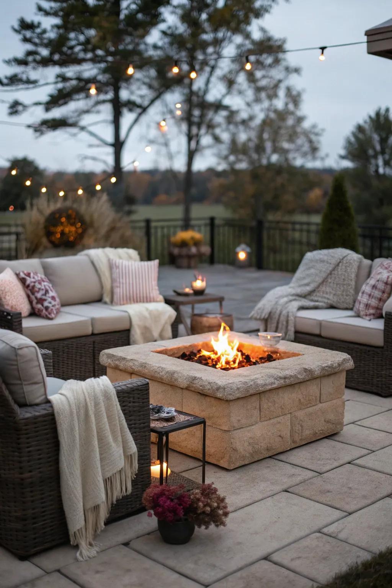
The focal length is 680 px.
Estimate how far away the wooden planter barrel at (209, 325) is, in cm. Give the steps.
Endpoints: (190, 323), (233, 323)
Actual size ≈ 34.1 cm
Apparent size = 233 - 190 = 43 px
Depth = focal length * actual size / apparent size = 680 * 34.1 / 43 = 539.3 cm
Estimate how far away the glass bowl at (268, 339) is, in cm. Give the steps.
Endpoints: (258, 337), (282, 338)
Actual size ≈ 13.7 cm
Apparent size = sqrt((282 - 258)^2 + (338 - 337)^2) = 24 px
Depth = focal length * actual size / apparent size = 680 * 13.7 / 24 = 388.2 cm
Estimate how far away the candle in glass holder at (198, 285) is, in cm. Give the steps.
Endpoints: (198, 275), (198, 295)
Actual size ≈ 17.7 cm
Apparent size = 295 - 275 = 20 px
Depth = focal length * actual size / apparent size = 680 * 17.7 / 20 = 601.8 cm
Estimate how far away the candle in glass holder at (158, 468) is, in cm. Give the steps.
Endpoints: (150, 469), (170, 469)
Actual size ≈ 9.3 cm
Apparent size = 170 - 150 = 20 px
Depth = focal length * actual size / apparent size = 680 * 9.3 / 20 = 316.2 cm
